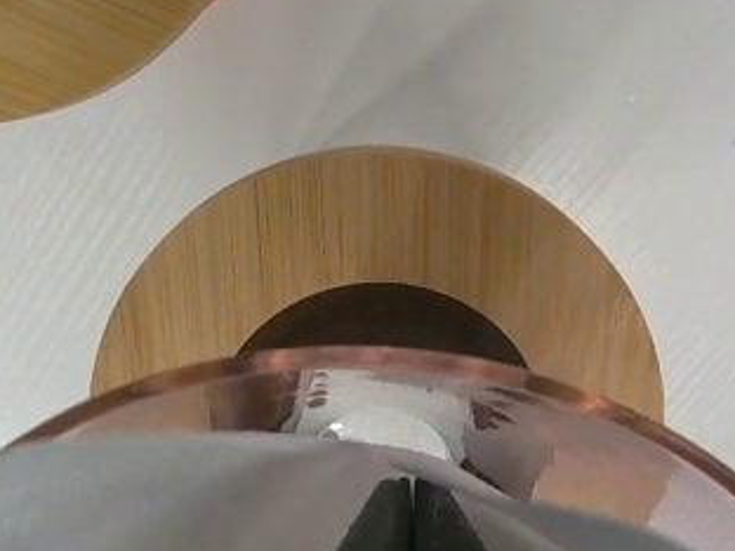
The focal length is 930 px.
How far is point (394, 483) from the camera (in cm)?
13.6
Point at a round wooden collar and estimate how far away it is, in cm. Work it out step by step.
Pixel: (326, 220)
Edges: (142, 265), (627, 288)
Span in the image = √((627 - 142)² + (288 - 265)²) = 486 px
Real span ≈ 9.7 cm
Distance = focal length × real span / span in the image = 930 × 9.7 / 486 = 18.6 cm
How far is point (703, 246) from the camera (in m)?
0.331
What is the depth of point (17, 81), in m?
0.169
